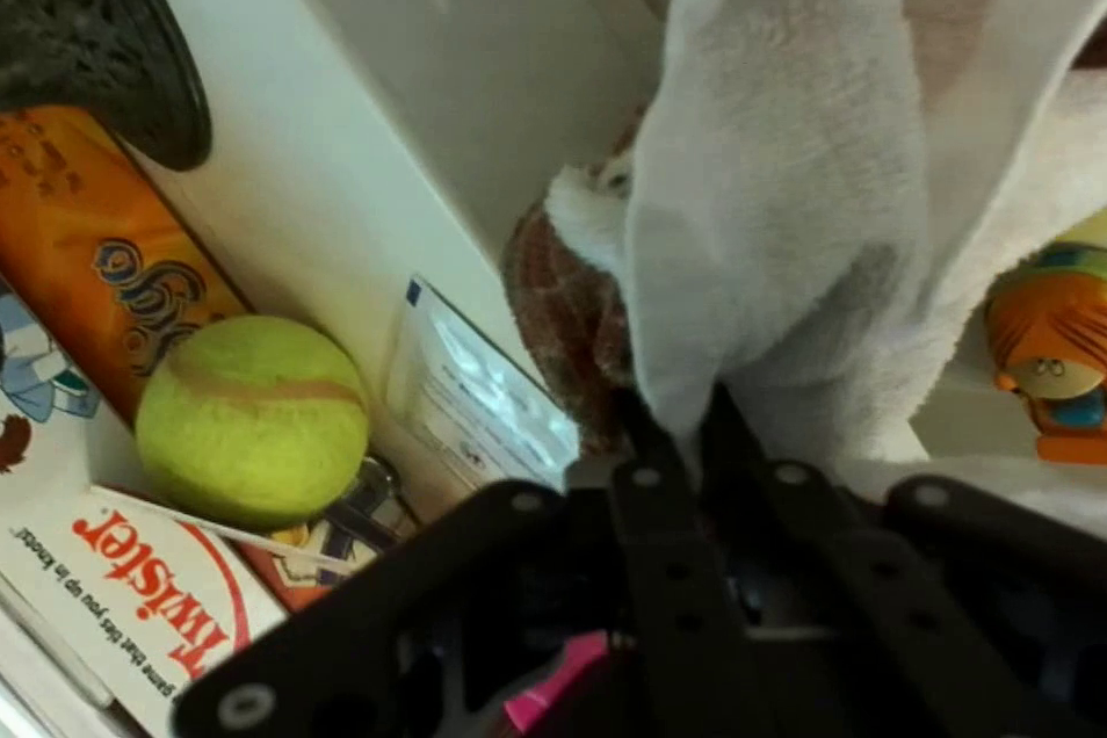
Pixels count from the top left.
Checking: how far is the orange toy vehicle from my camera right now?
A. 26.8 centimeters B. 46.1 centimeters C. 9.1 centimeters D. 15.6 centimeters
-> B. 46.1 centimeters
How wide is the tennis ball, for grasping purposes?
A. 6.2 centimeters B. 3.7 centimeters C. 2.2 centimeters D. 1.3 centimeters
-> A. 6.2 centimeters
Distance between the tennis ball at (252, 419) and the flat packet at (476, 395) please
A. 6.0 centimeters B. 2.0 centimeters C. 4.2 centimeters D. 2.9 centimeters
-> A. 6.0 centimeters
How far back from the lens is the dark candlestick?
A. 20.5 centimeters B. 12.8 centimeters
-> A. 20.5 centimeters
